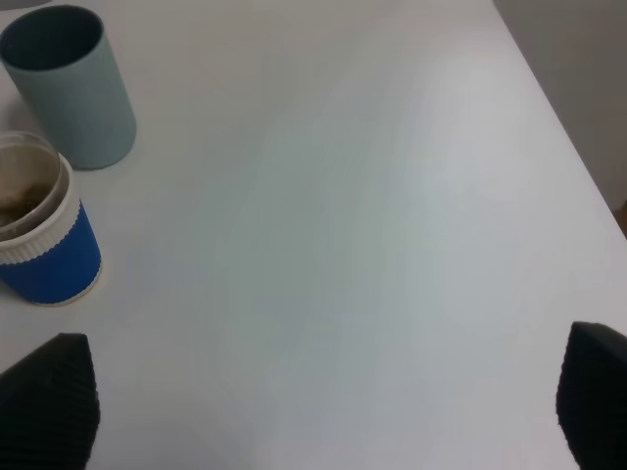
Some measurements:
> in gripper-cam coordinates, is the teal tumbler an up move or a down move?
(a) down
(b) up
(b)
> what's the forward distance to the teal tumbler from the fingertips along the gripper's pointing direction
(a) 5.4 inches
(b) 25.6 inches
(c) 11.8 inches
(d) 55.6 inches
(c)
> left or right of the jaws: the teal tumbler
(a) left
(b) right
(a)
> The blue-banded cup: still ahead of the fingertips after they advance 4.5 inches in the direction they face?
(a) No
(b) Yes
(b)
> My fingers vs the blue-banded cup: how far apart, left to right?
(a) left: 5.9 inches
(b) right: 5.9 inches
(a)
